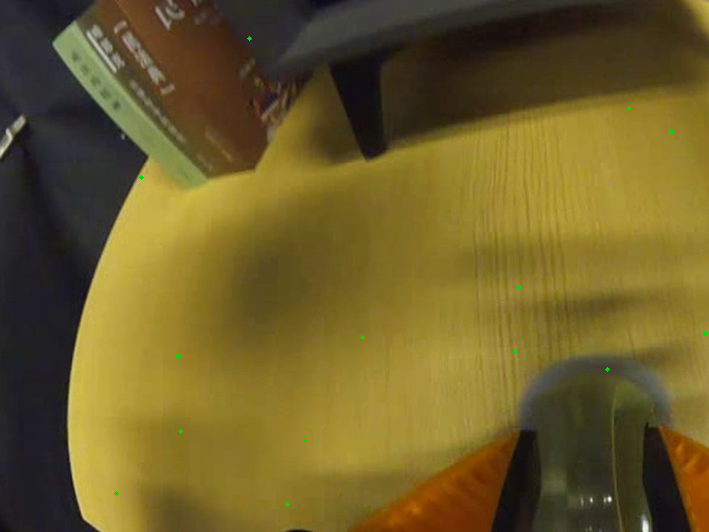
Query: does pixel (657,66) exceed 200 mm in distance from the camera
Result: yep
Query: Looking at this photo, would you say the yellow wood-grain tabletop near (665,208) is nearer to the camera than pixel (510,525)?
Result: nope
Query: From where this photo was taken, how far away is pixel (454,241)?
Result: 298 mm
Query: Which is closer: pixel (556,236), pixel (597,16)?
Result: pixel (556,236)
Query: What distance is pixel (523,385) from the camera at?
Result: 233 mm
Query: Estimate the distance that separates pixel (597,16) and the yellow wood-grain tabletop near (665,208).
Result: 262 mm
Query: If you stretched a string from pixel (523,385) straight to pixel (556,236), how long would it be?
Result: 104 mm
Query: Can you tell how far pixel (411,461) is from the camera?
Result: 251 mm
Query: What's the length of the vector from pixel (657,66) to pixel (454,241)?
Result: 228 mm
